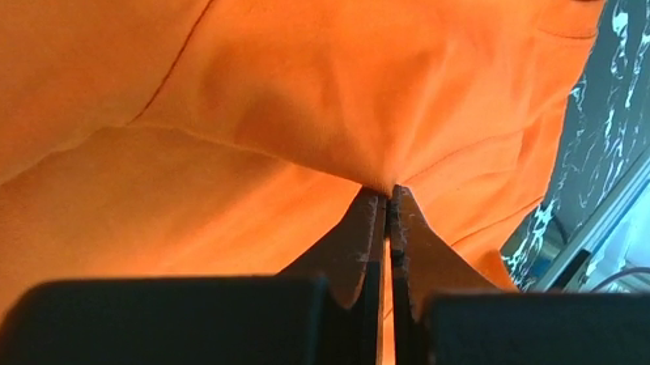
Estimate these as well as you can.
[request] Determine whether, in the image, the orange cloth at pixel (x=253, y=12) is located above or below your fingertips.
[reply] above
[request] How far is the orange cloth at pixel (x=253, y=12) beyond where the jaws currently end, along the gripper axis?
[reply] approximately 1.1 centimeters
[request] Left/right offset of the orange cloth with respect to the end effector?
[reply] 3.0 centimeters to the left
